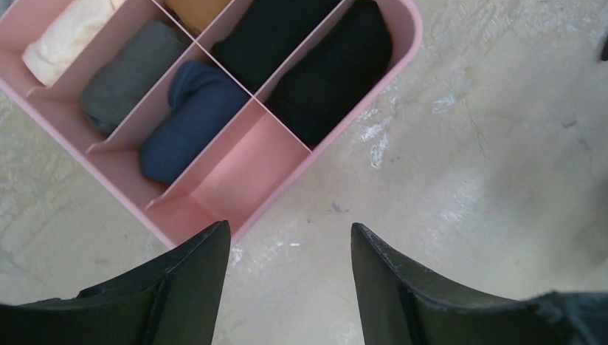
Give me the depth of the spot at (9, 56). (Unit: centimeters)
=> approx. 25.2 centimeters
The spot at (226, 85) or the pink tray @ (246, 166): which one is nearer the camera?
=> the spot at (226, 85)
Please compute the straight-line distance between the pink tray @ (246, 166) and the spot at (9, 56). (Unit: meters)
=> approx. 0.206 meters
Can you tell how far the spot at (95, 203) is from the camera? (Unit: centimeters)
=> approx. 31.5 centimeters
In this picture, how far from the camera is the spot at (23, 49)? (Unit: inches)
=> approx. 10.3 inches
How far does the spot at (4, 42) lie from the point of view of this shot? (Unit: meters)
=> approx. 0.250 meters
